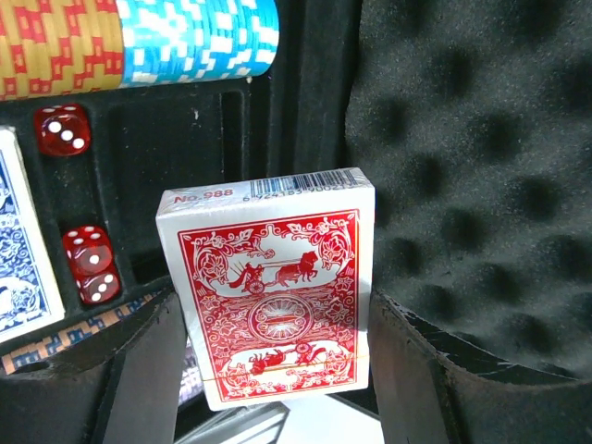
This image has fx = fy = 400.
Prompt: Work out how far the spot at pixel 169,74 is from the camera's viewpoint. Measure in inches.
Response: 6.1

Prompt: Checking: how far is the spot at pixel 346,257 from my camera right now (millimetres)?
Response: 128

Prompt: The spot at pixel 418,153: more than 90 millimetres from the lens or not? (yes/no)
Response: Yes

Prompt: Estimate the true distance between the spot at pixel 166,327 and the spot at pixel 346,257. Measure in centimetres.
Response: 5.8

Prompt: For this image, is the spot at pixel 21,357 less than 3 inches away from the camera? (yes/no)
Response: No

